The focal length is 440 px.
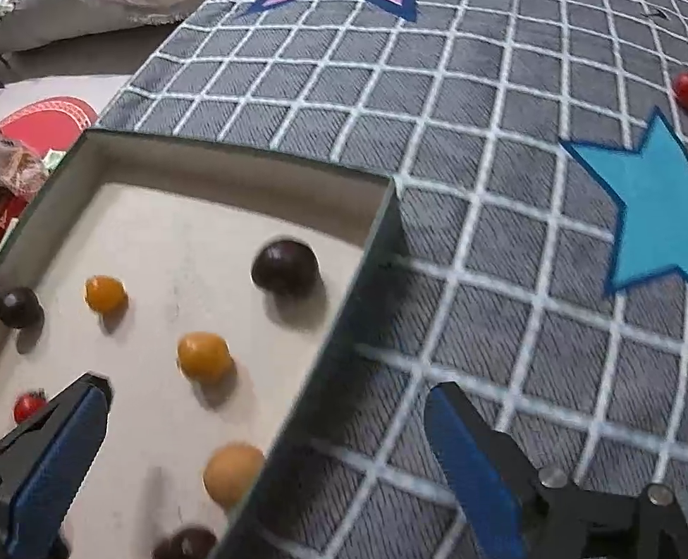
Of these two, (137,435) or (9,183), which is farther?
(9,183)

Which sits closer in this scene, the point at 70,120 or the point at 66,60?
the point at 70,120

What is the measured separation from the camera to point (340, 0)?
11.53 inches

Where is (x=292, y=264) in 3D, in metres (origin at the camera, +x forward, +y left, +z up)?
(0.173, 0.021, 0.006)

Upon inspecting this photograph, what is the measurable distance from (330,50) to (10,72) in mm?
2610

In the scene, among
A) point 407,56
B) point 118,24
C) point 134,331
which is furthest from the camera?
point 118,24

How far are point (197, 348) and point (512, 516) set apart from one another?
0.132 m

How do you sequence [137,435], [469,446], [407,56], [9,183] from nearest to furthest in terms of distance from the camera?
[469,446], [137,435], [407,56], [9,183]

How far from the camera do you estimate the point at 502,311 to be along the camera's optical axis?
17.0cm

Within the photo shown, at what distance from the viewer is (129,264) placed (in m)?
0.213

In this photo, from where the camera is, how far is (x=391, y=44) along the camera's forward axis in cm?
25.5

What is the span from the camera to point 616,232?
174 mm

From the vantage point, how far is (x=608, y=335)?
0.156 metres

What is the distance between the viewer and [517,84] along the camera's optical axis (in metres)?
0.222

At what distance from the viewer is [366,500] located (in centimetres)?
14.8

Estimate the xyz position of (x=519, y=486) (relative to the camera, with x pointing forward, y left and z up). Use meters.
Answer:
(0.077, -0.038, -0.042)

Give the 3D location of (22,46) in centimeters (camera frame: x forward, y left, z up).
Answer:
(147.7, 153.8, 118.2)

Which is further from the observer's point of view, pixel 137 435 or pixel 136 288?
pixel 136 288

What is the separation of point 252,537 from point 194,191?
6.93 inches

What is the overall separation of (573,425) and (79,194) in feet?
0.994

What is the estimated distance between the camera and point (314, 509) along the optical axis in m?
0.150

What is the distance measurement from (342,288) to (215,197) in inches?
3.46

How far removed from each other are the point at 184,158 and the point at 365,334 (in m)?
0.133
